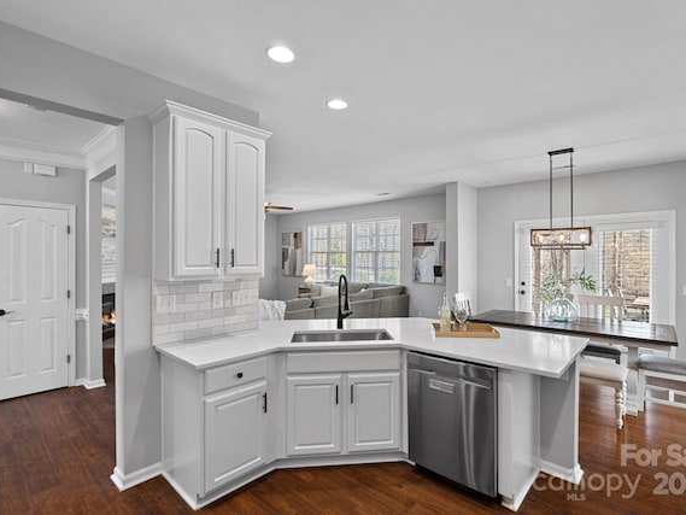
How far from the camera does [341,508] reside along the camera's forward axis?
2.12m

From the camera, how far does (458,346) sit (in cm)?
237

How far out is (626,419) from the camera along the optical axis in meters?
3.21

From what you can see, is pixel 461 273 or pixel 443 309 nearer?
pixel 443 309

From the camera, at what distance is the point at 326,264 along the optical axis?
8.85 meters

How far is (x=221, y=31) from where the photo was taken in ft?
6.41

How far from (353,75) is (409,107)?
0.68 metres

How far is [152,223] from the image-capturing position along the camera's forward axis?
2.49 metres

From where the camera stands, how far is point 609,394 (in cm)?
377

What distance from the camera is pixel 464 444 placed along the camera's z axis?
7.18ft

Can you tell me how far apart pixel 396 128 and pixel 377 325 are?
1779mm

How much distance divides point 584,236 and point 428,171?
2.14 m

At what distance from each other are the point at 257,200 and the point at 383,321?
4.90ft

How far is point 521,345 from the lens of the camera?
240cm

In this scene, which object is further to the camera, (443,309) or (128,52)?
(443,309)

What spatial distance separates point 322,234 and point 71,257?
5407mm

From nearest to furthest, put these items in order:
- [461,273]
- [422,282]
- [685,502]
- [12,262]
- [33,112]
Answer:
[685,502]
[33,112]
[12,262]
[461,273]
[422,282]

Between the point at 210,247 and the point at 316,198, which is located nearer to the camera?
the point at 210,247

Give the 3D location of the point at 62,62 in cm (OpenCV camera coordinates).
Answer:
(-154, -107, 211)

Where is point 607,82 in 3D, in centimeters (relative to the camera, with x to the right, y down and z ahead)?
(177, -117, 240)

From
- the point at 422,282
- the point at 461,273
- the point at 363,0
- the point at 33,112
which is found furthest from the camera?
the point at 422,282

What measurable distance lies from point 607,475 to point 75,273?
5214 millimetres

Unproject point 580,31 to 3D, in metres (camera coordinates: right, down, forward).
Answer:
(1.23, -1.17, 1.87)
